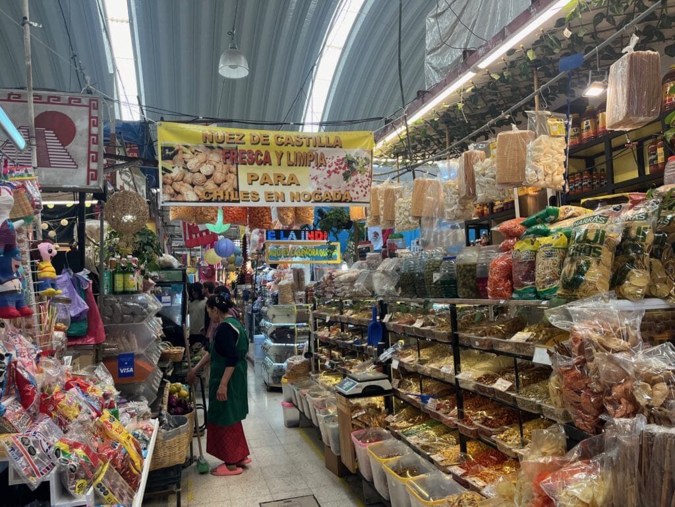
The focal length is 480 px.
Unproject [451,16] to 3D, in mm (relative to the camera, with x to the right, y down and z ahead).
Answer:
(980, -2042, 4176)

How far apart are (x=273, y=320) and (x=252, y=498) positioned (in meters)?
4.57

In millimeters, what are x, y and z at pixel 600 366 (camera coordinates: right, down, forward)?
(986, 422, 1819)

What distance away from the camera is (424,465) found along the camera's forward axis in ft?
10.8

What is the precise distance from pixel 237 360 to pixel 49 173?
8.01 ft

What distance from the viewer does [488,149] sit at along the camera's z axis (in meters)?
3.38

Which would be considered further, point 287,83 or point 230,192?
point 287,83

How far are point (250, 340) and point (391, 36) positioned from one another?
30.4ft

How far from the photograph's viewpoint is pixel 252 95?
14289mm

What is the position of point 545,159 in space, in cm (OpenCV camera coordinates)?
(118, -53, 275)

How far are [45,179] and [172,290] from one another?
12.9 feet

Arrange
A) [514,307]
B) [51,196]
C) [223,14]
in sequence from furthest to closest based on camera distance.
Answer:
[223,14] → [51,196] → [514,307]

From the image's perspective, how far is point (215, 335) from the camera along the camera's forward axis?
477 centimetres

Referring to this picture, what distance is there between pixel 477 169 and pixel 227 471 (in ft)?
12.2

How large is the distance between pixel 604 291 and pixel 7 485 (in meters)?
2.41

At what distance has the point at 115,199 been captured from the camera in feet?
14.1

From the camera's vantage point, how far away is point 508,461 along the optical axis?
9.70 ft

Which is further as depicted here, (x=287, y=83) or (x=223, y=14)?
(x=287, y=83)

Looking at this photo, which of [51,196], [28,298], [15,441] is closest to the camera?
[15,441]

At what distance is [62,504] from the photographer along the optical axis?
62.6 inches

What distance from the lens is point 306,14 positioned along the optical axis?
11508 mm

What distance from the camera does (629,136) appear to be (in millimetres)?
4617

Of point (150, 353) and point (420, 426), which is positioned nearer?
point (420, 426)
